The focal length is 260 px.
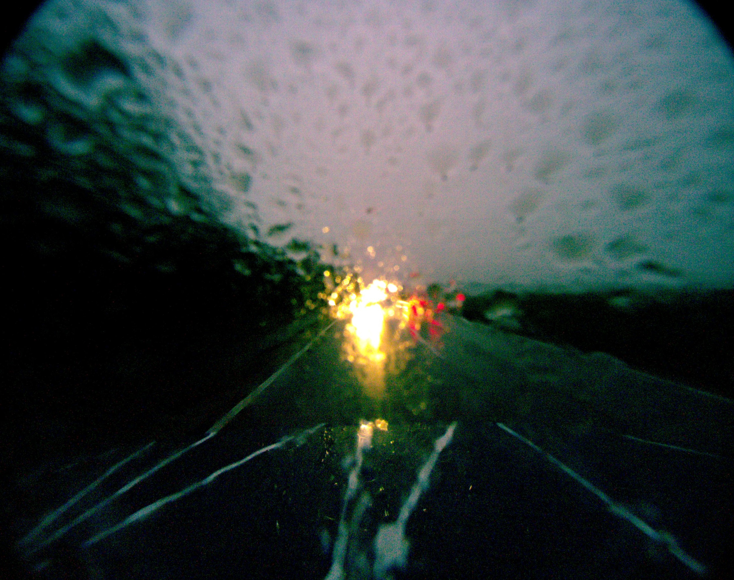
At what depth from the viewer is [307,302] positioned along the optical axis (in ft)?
101

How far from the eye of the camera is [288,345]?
9.12 m

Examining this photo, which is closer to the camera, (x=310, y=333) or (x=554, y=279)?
(x=554, y=279)

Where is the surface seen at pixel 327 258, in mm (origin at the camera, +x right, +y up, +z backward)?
(-5429, 4462, -34025)

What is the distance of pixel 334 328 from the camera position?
38.3 ft

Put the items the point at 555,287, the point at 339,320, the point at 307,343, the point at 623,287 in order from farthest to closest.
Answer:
the point at 339,320, the point at 307,343, the point at 555,287, the point at 623,287

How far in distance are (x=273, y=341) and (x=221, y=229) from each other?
5.50m

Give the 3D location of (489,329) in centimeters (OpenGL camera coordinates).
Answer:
(564, -169, -1198)

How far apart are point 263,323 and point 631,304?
5138 centimetres

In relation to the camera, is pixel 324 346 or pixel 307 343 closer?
pixel 324 346

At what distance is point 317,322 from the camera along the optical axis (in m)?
14.5

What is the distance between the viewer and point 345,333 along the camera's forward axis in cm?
1011

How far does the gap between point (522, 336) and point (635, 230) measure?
992 centimetres

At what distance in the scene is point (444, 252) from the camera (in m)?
2.59

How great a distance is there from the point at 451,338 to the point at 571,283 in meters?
7.44

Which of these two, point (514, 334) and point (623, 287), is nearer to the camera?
point (623, 287)

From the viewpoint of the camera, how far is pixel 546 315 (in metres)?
25.0

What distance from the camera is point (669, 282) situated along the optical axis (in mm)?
1785

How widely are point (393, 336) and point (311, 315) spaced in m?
12.1

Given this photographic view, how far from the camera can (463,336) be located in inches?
382

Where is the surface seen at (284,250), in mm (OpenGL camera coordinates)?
(-10098, 5145, -31132)

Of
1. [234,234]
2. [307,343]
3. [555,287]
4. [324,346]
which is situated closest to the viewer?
[555,287]

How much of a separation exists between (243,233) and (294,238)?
1733 cm
